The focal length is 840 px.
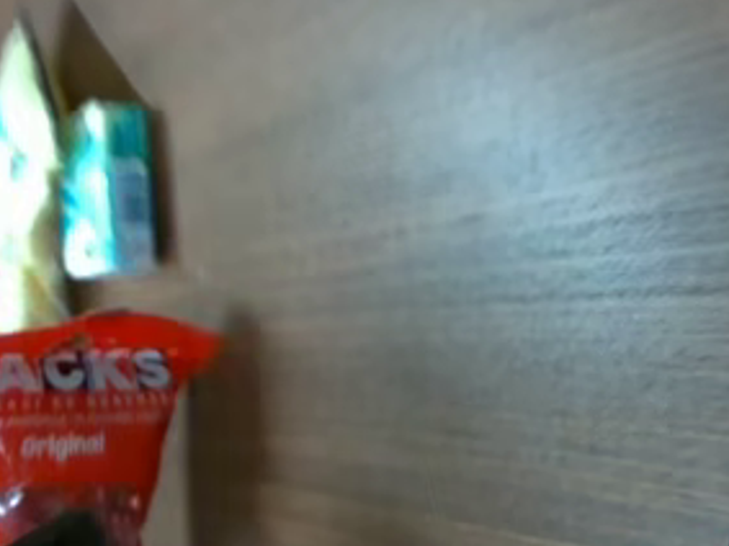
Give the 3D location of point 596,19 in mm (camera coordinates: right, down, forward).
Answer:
(57, -62, 199)

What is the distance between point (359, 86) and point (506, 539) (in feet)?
0.481

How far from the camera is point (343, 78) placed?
27.8cm

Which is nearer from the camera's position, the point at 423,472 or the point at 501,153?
the point at 501,153

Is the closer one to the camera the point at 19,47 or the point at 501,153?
the point at 501,153

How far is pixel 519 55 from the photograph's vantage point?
0.219 meters

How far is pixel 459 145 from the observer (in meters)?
0.238

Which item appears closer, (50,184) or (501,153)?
(501,153)

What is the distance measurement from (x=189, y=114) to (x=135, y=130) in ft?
0.112

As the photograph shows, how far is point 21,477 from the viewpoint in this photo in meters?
0.273

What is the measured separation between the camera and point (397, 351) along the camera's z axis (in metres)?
0.266

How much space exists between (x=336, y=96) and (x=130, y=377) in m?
0.116

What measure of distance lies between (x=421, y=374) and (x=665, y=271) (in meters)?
0.091

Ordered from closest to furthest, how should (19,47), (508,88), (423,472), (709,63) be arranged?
(709,63) < (508,88) < (423,472) < (19,47)

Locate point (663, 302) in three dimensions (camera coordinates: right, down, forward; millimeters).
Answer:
(70, 7, 191)

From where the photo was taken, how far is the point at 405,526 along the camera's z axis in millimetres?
268

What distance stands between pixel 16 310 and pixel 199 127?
161 millimetres

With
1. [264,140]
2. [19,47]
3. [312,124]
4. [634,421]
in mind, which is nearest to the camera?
[634,421]

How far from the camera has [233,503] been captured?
0.353m

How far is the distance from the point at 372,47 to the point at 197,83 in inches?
4.57

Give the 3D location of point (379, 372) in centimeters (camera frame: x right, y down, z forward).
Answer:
(0.6, 3.2, 27.3)

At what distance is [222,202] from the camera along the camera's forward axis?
34.3 cm

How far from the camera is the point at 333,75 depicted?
281mm
